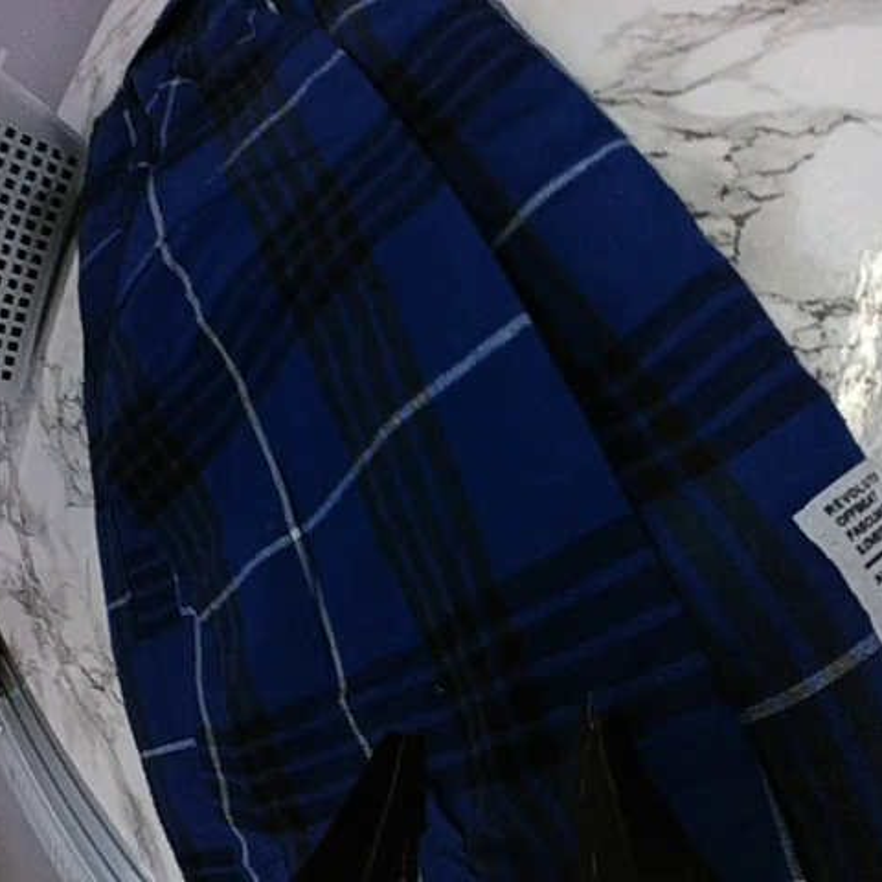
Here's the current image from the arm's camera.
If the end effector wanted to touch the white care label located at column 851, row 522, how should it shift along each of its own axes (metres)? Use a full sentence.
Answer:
The gripper should go 0.065 m to the right, 0.031 m up and 0.019 m forward.
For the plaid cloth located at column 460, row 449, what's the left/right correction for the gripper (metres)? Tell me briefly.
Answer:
0.004 m to the left.
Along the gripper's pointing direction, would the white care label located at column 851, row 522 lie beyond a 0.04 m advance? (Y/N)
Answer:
N.
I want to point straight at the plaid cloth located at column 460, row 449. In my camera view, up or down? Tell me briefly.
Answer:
The gripper should go up.
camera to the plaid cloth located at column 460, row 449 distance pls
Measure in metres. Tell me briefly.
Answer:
The depth is 0.131 m.
